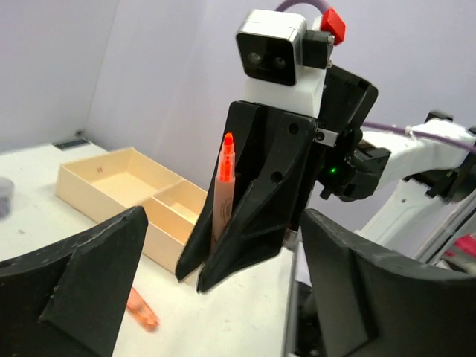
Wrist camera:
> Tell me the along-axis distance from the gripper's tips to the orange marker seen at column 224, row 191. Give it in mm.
Approx. 17 millimeters.
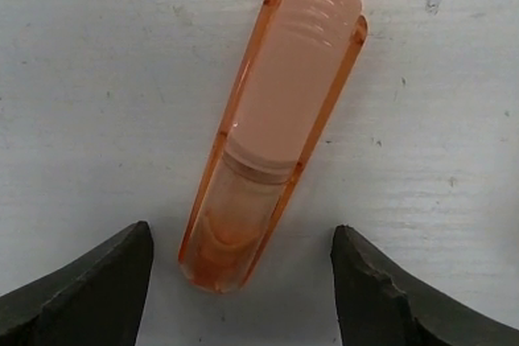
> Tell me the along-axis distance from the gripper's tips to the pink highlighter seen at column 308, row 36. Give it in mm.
Approx. 24 millimeters.
